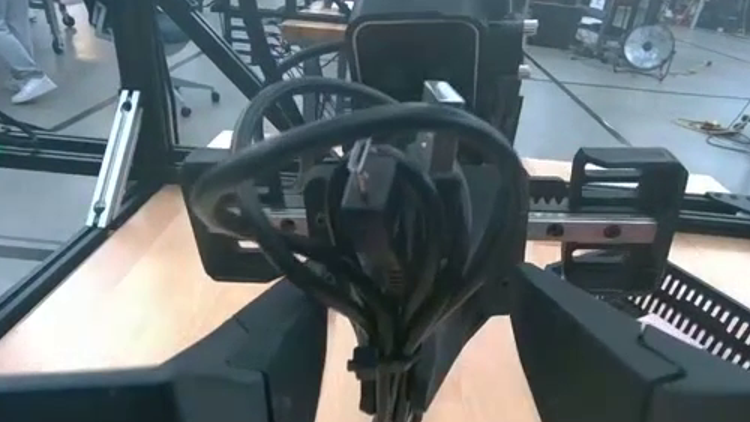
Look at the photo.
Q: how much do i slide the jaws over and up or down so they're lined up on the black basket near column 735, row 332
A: Right: 24.7 centimeters and down: 15.6 centimeters.
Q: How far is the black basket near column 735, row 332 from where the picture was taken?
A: 35.9 centimeters.
